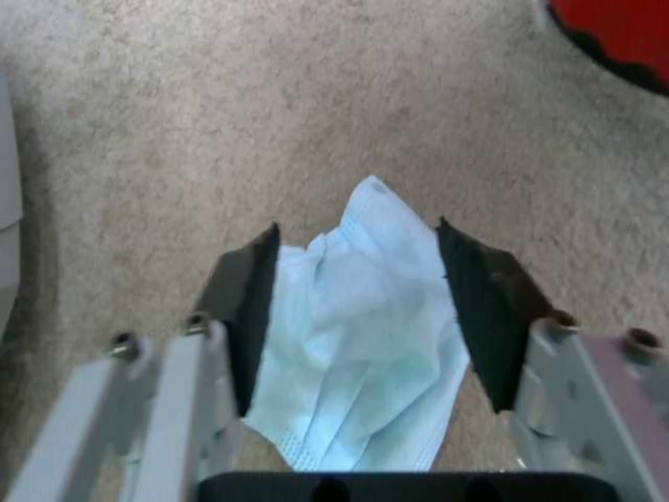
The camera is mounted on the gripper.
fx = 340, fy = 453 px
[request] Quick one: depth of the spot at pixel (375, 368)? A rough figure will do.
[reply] about 14 centimetres
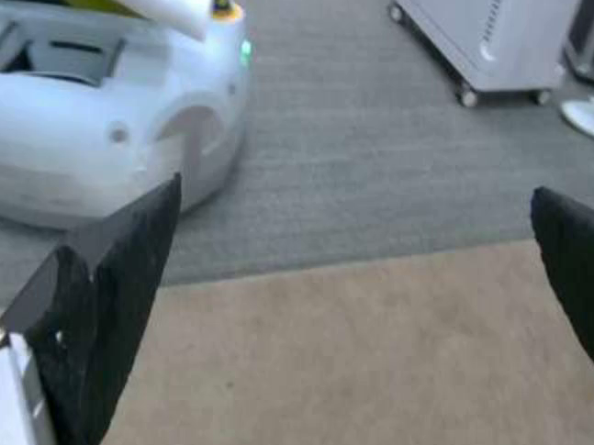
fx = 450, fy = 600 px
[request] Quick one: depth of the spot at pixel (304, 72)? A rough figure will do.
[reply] about 132 centimetres
